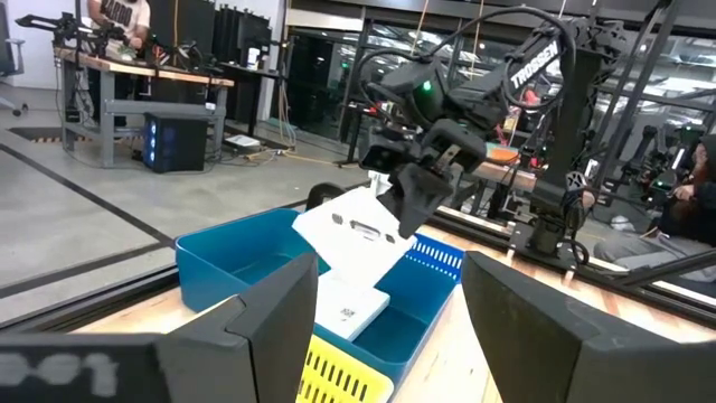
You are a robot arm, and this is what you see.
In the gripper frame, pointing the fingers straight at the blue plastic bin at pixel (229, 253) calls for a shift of 0.166 m left and 0.145 m down.
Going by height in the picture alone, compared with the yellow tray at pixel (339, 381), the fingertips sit higher.
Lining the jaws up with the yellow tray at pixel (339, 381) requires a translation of 0.026 m left and 0.161 m down.
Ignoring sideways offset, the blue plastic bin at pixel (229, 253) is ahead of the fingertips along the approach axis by 0.288 m.
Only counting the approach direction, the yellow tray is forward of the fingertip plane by 0.113 m.
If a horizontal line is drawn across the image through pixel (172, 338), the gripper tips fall above it.
